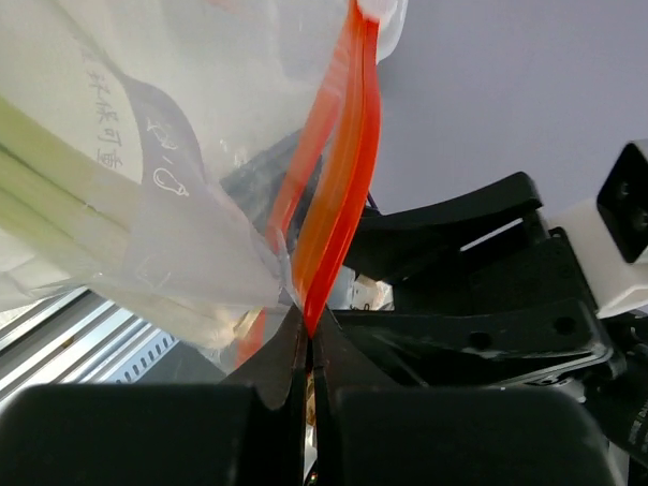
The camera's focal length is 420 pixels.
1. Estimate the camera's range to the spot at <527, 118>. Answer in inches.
~26.0 inches.
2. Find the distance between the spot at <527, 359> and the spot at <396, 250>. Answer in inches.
~3.4 inches.
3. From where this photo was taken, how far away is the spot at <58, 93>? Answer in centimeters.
~28.7 centimeters.
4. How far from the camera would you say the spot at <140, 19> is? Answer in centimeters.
~32.4 centimeters.
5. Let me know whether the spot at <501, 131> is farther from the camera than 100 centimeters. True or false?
False.
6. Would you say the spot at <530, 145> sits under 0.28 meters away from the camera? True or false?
False.
